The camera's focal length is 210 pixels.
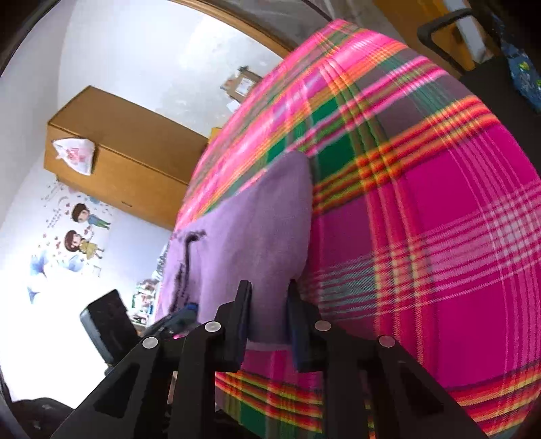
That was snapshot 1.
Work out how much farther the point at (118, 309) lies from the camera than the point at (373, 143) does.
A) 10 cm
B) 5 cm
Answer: A) 10 cm
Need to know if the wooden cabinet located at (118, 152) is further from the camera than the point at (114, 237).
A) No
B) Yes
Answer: A) No
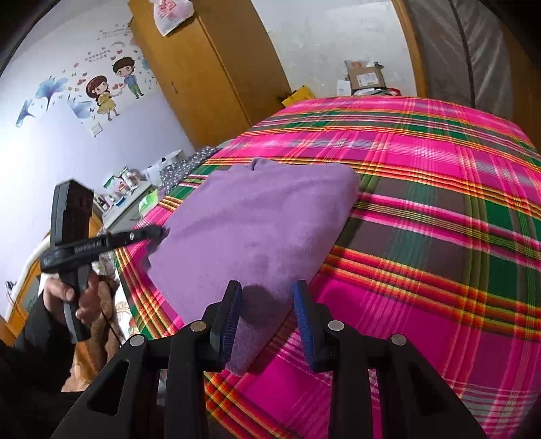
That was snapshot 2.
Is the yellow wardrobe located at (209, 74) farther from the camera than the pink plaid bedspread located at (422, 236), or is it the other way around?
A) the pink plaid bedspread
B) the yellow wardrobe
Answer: B) the yellow wardrobe
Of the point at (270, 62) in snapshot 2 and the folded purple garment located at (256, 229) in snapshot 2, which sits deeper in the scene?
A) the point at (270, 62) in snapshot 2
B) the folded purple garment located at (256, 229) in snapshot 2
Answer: A) the point at (270, 62) in snapshot 2
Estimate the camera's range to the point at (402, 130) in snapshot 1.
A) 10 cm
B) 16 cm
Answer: A) 10 cm
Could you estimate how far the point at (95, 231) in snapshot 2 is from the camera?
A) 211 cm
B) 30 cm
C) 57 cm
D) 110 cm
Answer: D) 110 cm
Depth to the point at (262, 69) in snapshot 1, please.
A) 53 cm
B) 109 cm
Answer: B) 109 cm
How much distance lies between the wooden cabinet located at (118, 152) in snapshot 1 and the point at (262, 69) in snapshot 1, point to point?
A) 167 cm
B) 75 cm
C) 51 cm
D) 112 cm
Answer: D) 112 cm
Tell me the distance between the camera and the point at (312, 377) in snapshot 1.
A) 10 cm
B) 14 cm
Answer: A) 10 cm
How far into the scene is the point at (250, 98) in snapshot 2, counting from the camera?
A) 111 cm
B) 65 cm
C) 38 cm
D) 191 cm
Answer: A) 111 cm
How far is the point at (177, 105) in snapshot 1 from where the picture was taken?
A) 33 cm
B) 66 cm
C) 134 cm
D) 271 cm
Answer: C) 134 cm
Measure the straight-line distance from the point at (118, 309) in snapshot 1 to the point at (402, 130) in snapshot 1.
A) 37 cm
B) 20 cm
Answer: A) 37 cm
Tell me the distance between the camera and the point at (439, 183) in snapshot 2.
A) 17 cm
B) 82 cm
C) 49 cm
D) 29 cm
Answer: A) 17 cm
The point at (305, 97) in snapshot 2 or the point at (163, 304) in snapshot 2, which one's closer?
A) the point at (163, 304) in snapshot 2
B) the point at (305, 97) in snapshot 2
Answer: A) the point at (163, 304) in snapshot 2
